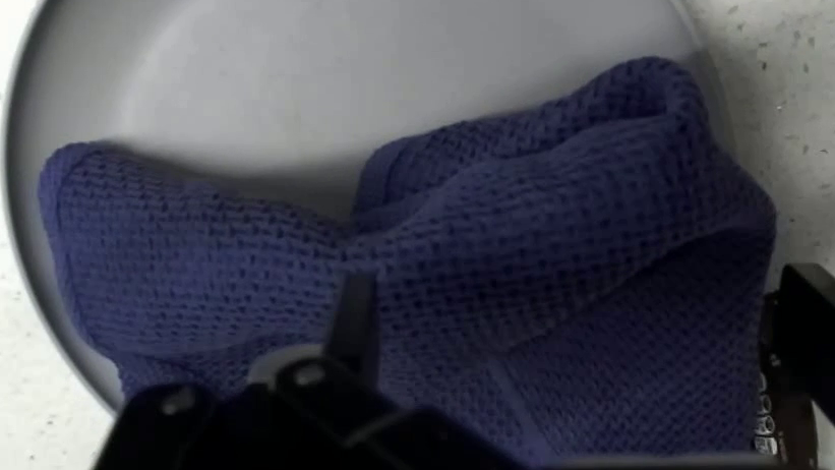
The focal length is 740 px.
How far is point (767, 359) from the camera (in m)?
0.265
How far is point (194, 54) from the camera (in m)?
0.266
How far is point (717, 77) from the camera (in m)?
0.249
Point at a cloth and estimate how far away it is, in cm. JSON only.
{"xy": [559, 228], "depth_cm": 17.9}
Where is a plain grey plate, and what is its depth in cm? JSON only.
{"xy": [306, 6], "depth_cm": 25.8}
